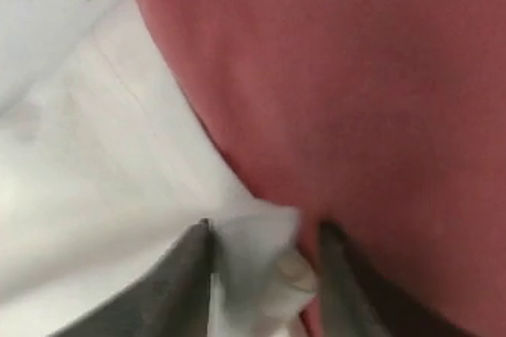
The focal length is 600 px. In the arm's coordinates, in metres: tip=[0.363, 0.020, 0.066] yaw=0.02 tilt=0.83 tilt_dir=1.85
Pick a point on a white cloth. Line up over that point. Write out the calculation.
White cloth: at (55, 202)
Going straight down, the gripper lands at: (266, 239)
Offset right in the image ≈ -0.095 m
Offset up in the image ≈ -0.001 m
Image right, in the arm's axes = (cos(yaw), sin(yaw)) = (cos(0.02), sin(0.02)) = (1.000, 0.020)
Image up, in the arm's axes = (-sin(yaw), cos(yaw)) = (-0.020, 1.000)
Move = offset right × image right + offset up × image up = -0.095 × (1.000, 0.020) + (-0.001) × (-0.020, 1.000) = (-0.095, -0.003) m
Target = tip + move = (0.363, 0.020) + (-0.095, -0.003) = (0.268, 0.017) m
Distance to move = √((-0.095)² + (-0.003)²) = 0.095 m
Lined up to begin with (within 0.02 m)? 0.095 ≥ 0.02, so no
